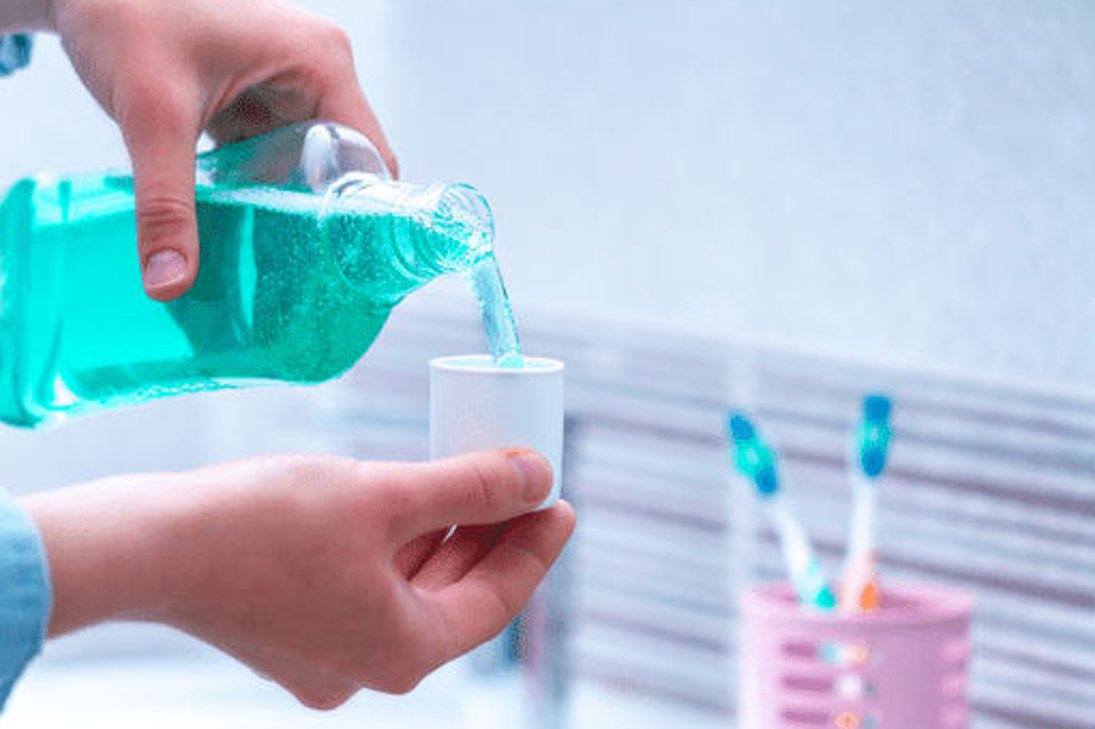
Between the toothbrush at pixel column 864, row 507 and the mouthwash bottle at pixel column 245, row 294, the one lying at greater depth is the toothbrush.
The width of the small plastic cup at pixel column 498, row 408 is 42 mm.
Measured from the camera, the small plastic cup at pixel column 498, row 408 is 723 mm away.
The 3D distance between the small plastic cup at pixel column 498, row 408 and the mouthwash bottle at pixel column 245, row 294 comes to 100 mm.
